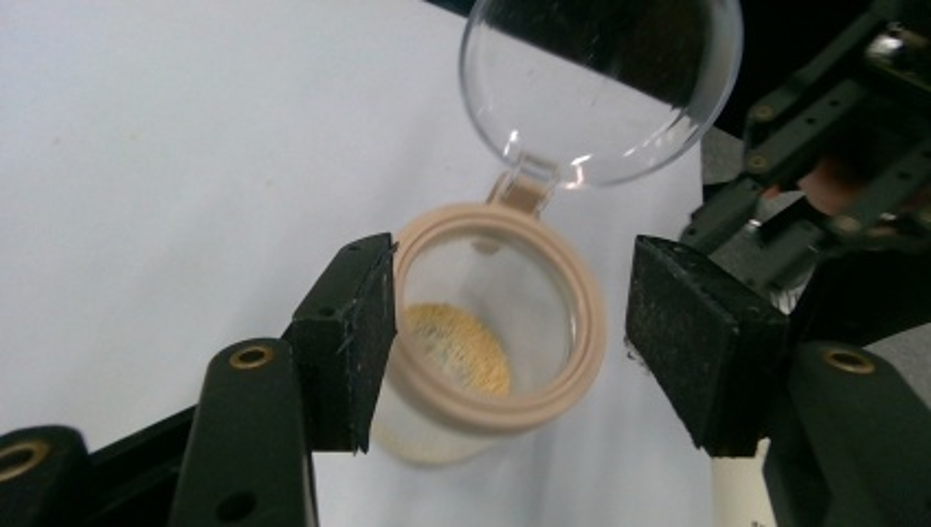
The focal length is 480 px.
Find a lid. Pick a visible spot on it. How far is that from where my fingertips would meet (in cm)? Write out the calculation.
Where the fingertips would meet: pixel (508, 272), depth ≈ 11.2 cm
Lid: pixel (596, 77), depth ≈ 15.1 cm
Ahead = object depth - fingertip depth = 15.1 - 11.2 = 3.9 cm
Right of the fingertips ≈ 3.2 cm
Down from the fingertips ≈ -6.1 cm
Total distance = √(ahead² + right² + down²) = √(3.9² + 3.2² + (-6.1)²) = 7.9 cm
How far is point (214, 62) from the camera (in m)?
0.289
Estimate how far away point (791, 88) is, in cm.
18.6
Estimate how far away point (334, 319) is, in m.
0.071
